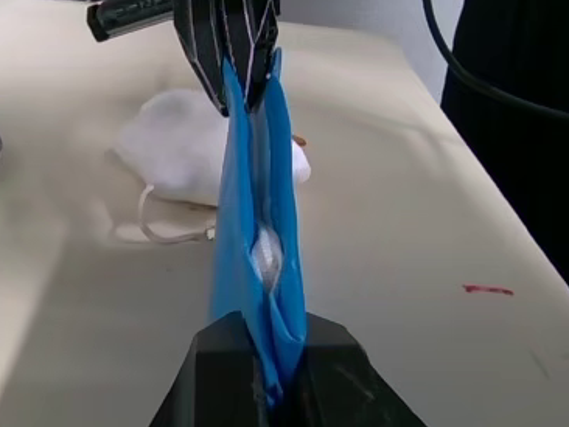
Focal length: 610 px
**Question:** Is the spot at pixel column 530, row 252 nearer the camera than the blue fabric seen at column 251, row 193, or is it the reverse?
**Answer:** The blue fabric seen at column 251, row 193

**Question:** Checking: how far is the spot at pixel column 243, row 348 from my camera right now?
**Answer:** 7.5 cm

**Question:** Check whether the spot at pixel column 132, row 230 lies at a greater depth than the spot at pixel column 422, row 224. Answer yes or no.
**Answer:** No

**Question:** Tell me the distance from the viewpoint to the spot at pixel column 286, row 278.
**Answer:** 8.6 cm

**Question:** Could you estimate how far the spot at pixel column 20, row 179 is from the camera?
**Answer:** 27.9 cm

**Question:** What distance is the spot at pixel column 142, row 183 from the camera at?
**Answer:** 28.9 cm

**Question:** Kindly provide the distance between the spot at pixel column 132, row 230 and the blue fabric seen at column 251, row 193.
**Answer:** 15.0 cm

